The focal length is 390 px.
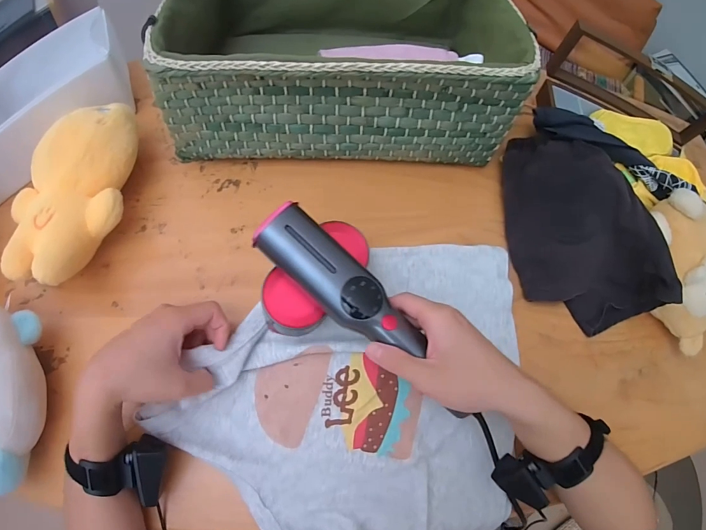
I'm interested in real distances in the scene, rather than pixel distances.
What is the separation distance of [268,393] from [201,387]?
7.0 cm

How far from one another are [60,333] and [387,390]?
387mm

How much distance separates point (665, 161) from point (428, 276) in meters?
0.450

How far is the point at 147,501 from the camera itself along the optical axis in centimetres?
28.3

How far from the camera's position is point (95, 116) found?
36.3cm

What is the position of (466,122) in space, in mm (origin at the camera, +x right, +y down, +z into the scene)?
(120, -155, 388)

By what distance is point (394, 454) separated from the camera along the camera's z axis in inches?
13.43

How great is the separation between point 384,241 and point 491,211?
0.480ft

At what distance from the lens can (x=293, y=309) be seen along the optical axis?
13.61 inches

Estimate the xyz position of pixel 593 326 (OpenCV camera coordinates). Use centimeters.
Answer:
(28.7, 6.8, 40.0)

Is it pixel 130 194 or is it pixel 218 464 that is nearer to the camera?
pixel 218 464

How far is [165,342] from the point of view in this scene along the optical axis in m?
0.294

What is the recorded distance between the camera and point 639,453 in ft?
1.172

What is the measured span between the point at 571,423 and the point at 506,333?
13.7 centimetres

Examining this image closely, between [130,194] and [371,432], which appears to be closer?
[371,432]

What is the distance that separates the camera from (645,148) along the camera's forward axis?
478mm

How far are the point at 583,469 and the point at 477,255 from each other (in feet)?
0.817

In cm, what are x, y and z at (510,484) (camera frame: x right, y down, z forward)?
(13.9, 19.1, 28.5)

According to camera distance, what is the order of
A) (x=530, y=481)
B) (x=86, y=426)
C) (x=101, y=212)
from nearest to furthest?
(x=86, y=426) → (x=530, y=481) → (x=101, y=212)

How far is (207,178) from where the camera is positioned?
446mm

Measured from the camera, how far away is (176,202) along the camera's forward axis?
0.432m

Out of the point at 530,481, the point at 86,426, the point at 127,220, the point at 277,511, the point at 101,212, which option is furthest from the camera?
the point at 127,220

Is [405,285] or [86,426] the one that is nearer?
[86,426]
